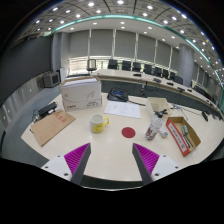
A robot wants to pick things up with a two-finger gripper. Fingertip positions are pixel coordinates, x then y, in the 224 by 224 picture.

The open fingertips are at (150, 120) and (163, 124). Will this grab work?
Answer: No

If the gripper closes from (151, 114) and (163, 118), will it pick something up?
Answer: Yes

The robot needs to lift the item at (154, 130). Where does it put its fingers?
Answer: [[154, 114], [163, 121]]

